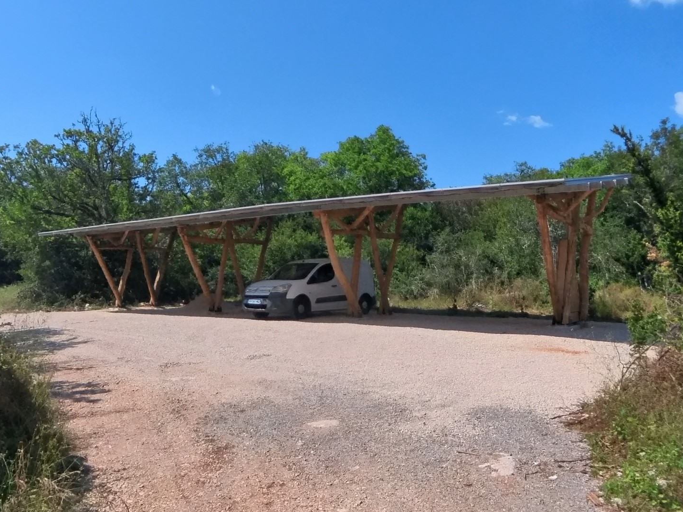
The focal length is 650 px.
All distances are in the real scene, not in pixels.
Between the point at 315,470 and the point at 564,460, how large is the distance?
197 cm

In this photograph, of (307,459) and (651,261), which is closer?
(307,459)

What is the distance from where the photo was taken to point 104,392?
7757 millimetres

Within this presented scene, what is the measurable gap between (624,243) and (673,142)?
5.31 m

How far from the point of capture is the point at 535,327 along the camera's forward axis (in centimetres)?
1350

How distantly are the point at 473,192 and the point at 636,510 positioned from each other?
8991 millimetres

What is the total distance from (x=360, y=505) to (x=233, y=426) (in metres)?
2.15

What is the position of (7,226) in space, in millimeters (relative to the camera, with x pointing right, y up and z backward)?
(-13907, 1215, -27554)

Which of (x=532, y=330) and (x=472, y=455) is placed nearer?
(x=472, y=455)

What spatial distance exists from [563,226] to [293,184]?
1873cm

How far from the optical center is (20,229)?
27.2 meters

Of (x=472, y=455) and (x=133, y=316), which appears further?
(x=133, y=316)

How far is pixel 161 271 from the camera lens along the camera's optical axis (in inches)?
948

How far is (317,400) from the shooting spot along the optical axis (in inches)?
283

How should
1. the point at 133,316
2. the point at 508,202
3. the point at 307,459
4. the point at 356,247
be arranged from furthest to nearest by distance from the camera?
the point at 508,202
the point at 133,316
the point at 356,247
the point at 307,459

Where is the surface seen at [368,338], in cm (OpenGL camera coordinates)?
(53, -159, -1254)

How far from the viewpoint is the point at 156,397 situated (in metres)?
7.42

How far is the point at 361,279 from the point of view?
60.9ft

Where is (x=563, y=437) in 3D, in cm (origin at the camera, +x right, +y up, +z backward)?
(196, -161, -563)

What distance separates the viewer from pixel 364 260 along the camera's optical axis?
64.7ft

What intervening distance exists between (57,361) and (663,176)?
17.6m

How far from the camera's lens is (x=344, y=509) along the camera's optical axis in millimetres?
4272

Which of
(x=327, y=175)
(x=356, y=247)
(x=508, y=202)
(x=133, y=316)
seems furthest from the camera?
(x=327, y=175)
